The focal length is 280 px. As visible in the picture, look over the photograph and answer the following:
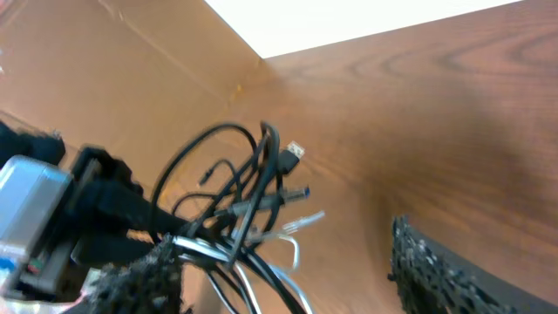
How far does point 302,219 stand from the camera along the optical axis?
0.459 meters

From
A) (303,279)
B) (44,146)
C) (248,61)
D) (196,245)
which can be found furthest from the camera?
(248,61)

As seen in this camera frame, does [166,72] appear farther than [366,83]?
Yes

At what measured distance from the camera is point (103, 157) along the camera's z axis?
0.663 ft

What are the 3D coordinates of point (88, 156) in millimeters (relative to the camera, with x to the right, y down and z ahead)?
(-131, 1, 196)

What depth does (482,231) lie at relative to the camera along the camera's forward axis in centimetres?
28.4

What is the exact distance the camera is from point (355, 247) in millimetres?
371

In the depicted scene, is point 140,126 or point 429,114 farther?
point 140,126

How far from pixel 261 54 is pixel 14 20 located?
26.65 inches

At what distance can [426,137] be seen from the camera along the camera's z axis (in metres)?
0.387

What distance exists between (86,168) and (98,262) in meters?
0.064

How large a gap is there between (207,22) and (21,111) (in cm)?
57.5

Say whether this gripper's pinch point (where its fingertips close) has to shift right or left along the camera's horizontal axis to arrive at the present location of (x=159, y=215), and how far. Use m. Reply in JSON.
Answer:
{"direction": "left", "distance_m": 0.081}

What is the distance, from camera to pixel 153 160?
0.914 meters

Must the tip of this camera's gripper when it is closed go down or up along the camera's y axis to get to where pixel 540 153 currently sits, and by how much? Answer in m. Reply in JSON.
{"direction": "up", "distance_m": 0.037}

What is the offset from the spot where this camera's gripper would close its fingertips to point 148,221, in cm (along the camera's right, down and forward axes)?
(-8.7, 1.0, 9.7)

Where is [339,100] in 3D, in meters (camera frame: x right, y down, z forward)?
(0.128, -0.111, 0.572)

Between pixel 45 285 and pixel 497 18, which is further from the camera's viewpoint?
pixel 497 18

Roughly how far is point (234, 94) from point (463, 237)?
0.855 m

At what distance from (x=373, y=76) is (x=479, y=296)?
53.5 centimetres

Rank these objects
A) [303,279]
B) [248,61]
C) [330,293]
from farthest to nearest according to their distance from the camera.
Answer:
[248,61] → [303,279] → [330,293]

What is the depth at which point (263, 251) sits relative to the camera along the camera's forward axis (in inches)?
19.05

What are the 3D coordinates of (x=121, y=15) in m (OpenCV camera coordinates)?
(-0.442, -0.400, 0.799)

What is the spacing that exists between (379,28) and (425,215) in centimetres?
43.6

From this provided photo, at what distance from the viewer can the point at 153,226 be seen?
0.192 m

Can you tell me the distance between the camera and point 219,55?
0.961 meters

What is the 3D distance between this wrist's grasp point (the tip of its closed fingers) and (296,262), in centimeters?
34.1
